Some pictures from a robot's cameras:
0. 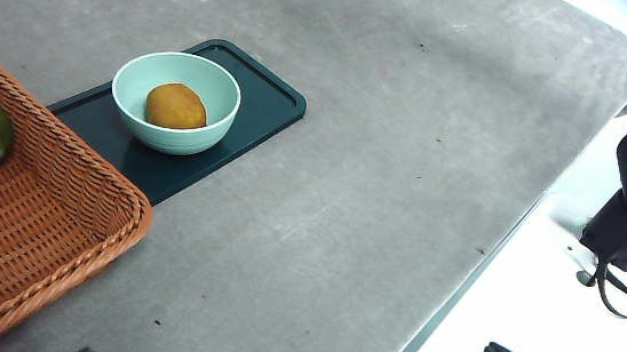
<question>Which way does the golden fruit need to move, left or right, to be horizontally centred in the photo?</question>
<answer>Right</answer>
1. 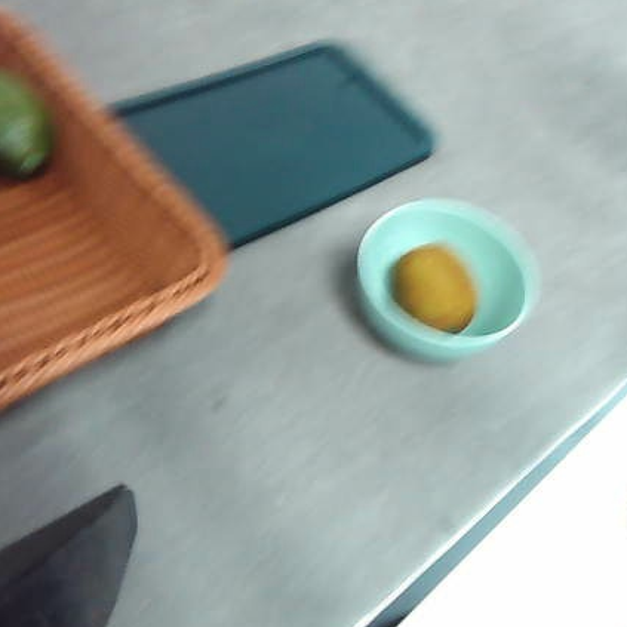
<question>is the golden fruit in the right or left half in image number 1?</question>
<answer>Right</answer>
